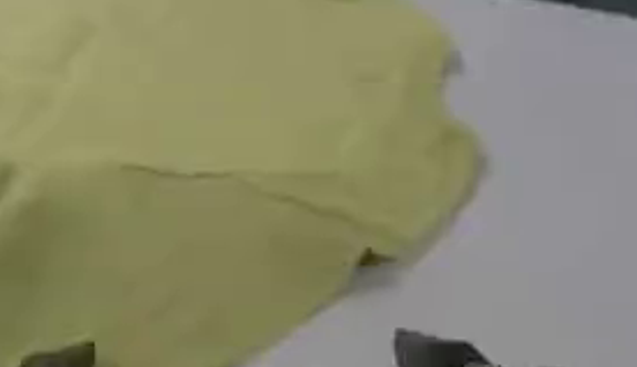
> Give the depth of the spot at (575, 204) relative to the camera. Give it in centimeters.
38.8 cm
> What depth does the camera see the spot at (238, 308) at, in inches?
10.6 in
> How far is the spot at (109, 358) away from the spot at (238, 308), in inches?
2.0 in
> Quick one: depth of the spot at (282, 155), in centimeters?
36.4 cm
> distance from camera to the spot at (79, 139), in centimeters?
33.9 cm
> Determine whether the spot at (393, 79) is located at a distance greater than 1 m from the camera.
no
